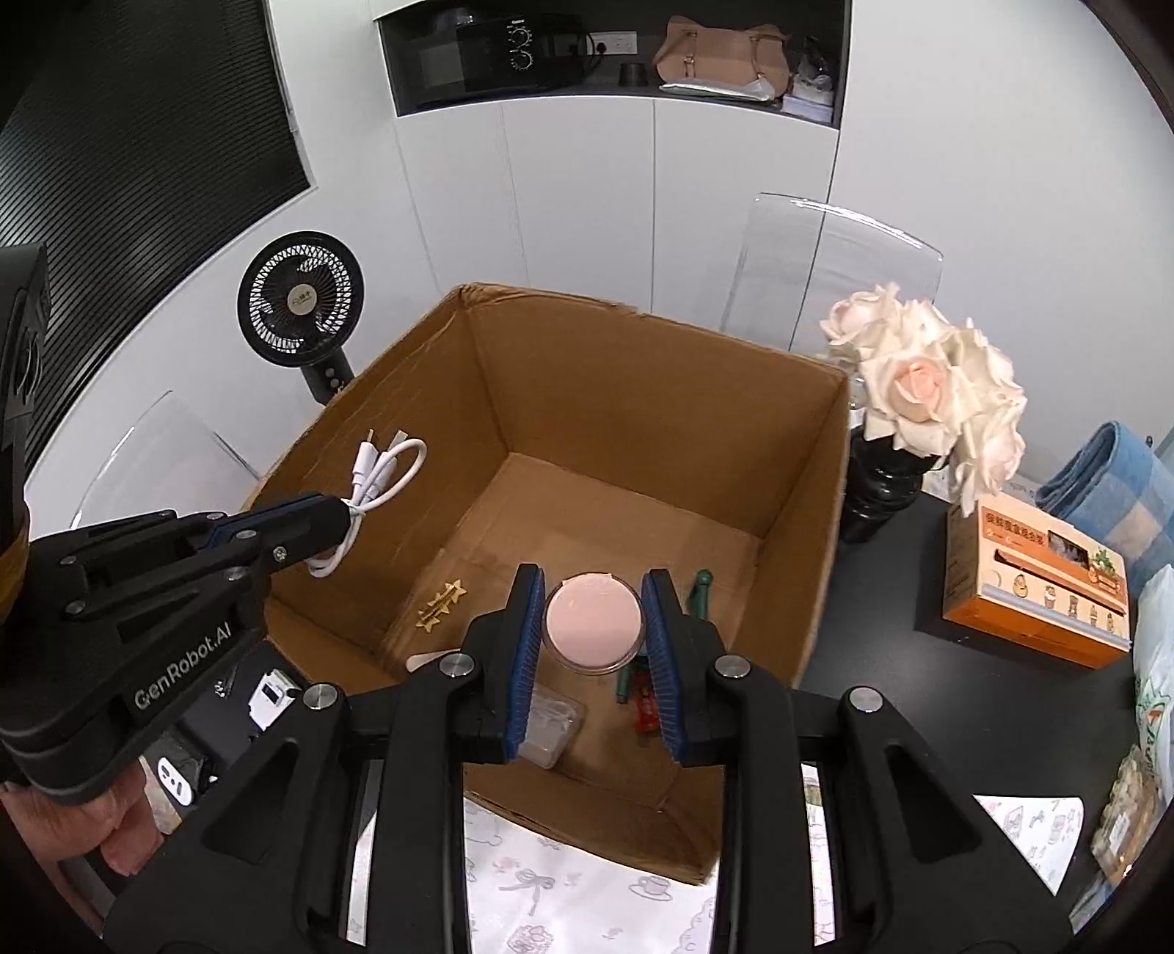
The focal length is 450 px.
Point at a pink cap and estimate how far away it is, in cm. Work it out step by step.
Position in the image: (593, 614)
Endpoints: (545, 623), (641, 623)
Apparent size = 641 - 545 = 96 px
True size ≈ 2.0 cm
Depth = focal length * true size / apparent size = 450 * 2.0 / 96 = 9.4 cm
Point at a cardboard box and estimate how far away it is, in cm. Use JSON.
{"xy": [593, 435], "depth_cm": 40.2}
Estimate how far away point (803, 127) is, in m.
0.695
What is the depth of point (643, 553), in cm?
40.6
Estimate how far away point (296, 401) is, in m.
1.203
